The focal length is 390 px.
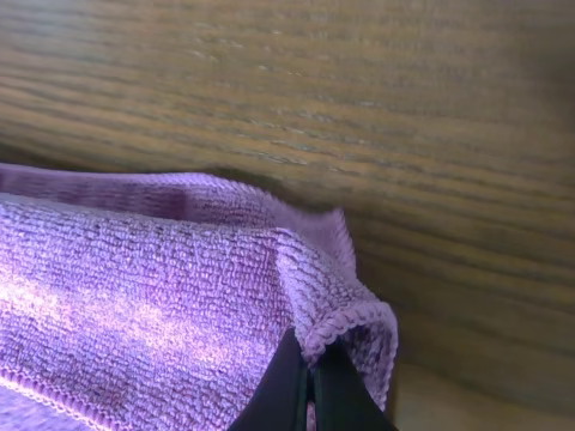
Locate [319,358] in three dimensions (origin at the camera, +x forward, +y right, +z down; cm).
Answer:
(7.7, 0.6, 2.8)

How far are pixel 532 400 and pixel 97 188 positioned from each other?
16.1 centimetres

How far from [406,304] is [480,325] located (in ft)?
0.073

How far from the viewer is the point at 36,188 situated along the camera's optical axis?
15.5 cm

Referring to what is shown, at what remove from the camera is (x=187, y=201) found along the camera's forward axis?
14.0cm

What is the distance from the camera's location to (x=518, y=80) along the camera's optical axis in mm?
122

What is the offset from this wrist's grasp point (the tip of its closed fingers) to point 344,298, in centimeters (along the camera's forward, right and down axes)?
(0.1, 1.0, -1.4)

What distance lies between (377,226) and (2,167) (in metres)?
0.151

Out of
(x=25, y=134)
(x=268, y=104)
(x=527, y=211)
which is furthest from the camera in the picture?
(x=25, y=134)

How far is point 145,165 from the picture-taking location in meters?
0.148

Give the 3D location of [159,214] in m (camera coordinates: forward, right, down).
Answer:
(0.142, -0.046, 0.000)

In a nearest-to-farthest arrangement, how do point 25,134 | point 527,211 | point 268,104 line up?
point 527,211, point 268,104, point 25,134

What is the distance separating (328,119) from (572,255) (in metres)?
0.087

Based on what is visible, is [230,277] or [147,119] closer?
[230,277]

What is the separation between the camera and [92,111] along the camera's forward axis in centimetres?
15.8

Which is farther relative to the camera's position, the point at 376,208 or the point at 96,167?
the point at 96,167

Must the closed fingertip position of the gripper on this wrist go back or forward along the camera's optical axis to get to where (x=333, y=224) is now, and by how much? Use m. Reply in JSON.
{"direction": "forward", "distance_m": 0.033}

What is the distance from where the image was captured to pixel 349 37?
13.8 centimetres

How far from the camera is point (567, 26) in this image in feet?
0.398

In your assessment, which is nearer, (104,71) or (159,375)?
(159,375)

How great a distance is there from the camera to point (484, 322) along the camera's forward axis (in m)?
0.114

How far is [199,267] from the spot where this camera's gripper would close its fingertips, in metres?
0.047

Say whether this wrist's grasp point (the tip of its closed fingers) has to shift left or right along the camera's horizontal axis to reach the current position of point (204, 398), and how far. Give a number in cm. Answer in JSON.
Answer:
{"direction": "left", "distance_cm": 3.1}

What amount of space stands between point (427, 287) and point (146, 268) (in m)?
0.090

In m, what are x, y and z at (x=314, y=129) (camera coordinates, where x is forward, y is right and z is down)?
(0.135, 0.010, -0.030)

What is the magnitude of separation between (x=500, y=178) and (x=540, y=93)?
3.1 cm

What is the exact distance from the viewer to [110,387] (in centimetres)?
13.4
